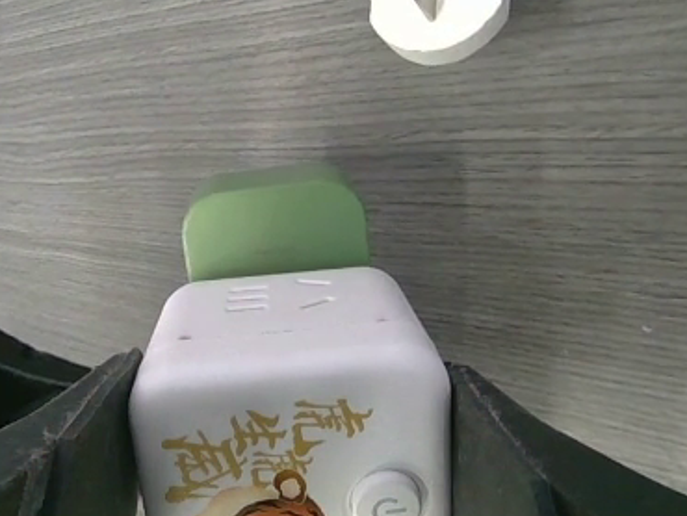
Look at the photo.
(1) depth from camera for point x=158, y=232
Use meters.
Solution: The z-distance from the camera to point x=158, y=232 is 0.30 m.
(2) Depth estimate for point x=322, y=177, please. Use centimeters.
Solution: Point x=322, y=177 has a depth from the camera of 18 cm.
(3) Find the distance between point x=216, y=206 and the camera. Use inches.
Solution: The camera sees point x=216, y=206 at a depth of 7 in.
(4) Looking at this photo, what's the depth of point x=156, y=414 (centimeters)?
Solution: The distance between the lens and point x=156, y=414 is 12 cm.
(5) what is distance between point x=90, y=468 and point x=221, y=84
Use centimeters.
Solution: The distance of point x=90, y=468 from point x=221, y=84 is about 19 cm.
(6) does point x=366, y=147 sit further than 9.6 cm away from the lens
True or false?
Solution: True
